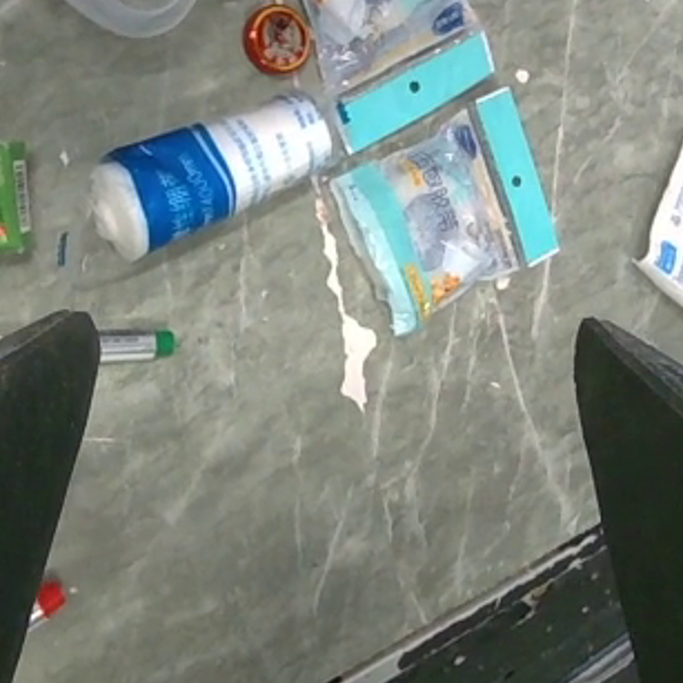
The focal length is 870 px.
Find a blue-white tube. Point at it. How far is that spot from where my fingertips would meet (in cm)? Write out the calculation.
Where the fingertips would meet: pixel (374, 338), depth ≈ 14.9 cm
Blue-white tube: pixel (163, 187), depth ≈ 27.6 cm
Forward = object depth - fingertip depth = 27.6 - 14.9 = 12.7 cm
Right of the fingertips ≈ -6.6 cm
Down from the fingertips ≈ -3.2 cm
Straight-line distance = √(forward² + right² + down²) = √(12.7² + (-6.6)² + (-3.2)²) = 14.7 cm
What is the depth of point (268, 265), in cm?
33.2
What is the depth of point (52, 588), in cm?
28.5
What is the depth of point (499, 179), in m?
0.380
